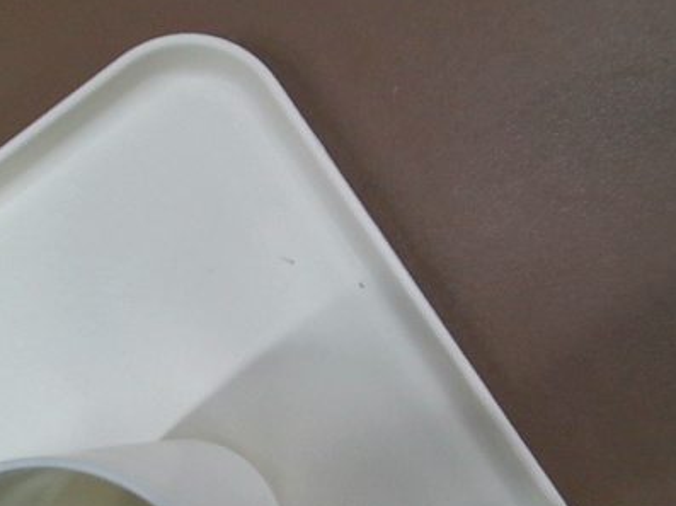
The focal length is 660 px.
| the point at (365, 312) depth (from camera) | 19 centimetres |
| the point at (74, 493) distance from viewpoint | 18 centimetres |
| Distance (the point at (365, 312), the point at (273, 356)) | 3 centimetres |
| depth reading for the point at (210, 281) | 20 centimetres |
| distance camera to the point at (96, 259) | 20 centimetres |
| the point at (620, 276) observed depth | 19 centimetres |
